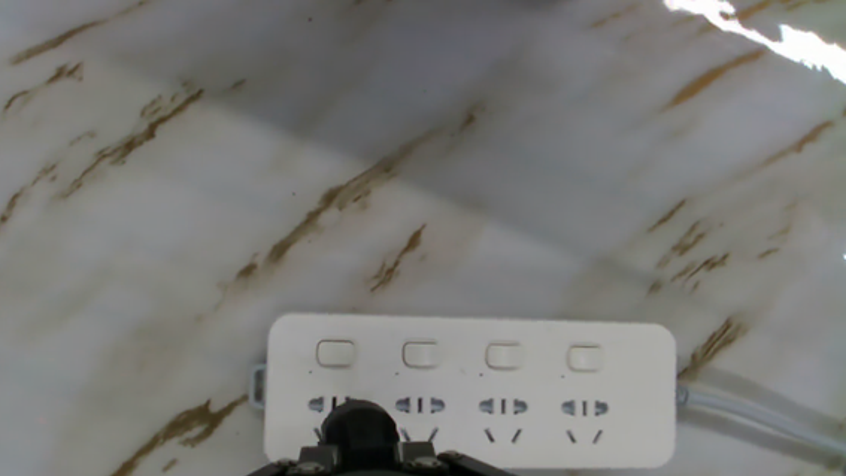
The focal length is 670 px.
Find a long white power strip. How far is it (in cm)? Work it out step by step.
Location: (533, 394)
Endpoints: (265, 386), (674, 398)
Apparent size = √((674 - 265)² + (398 - 386)²) = 409 px
True size ≈ 20.2 cm
Distance = focal length · true size / apparent size = 670 · 20.2 / 409 = 33.1 cm
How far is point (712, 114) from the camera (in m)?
0.379
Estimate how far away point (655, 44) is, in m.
0.376
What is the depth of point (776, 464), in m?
0.376
